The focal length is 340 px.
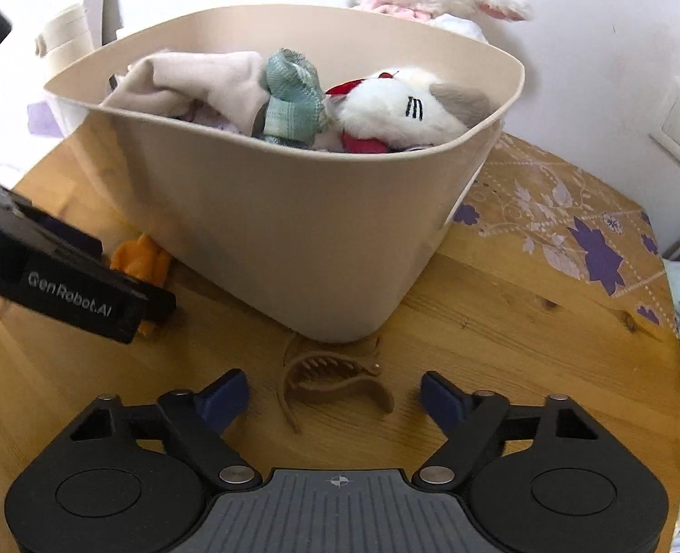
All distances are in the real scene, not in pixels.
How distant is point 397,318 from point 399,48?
0.198m

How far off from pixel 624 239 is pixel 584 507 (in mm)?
338

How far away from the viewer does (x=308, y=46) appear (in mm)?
246

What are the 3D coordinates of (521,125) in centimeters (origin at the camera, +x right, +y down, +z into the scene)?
(21.3, -18.0, 32.9)

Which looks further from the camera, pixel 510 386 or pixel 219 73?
pixel 510 386

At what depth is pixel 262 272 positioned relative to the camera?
0.437 ft

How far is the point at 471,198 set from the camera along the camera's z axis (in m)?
0.258

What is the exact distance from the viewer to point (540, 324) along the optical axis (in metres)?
0.190

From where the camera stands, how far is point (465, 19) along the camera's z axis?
0.204 meters

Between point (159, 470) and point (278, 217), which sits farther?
point (278, 217)

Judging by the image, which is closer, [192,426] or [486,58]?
[192,426]

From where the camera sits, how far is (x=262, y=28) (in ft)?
0.820

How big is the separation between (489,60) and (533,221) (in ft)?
0.451

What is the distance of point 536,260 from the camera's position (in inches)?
8.75

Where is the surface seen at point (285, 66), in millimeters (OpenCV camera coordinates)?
(-28, -107, 147)

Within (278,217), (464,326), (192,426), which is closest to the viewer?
(192,426)

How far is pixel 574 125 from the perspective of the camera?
0.292 metres

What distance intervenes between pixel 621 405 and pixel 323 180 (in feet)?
0.761

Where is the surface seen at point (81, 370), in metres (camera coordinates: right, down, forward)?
(-0.157, 0.055, 0.155)

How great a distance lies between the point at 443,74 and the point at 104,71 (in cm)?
28.1

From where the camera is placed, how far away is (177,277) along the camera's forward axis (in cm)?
19.8

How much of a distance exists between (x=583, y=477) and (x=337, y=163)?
3.32 inches

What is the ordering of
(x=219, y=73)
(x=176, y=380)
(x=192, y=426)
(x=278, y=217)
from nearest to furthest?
(x=192, y=426) < (x=278, y=217) < (x=219, y=73) < (x=176, y=380)
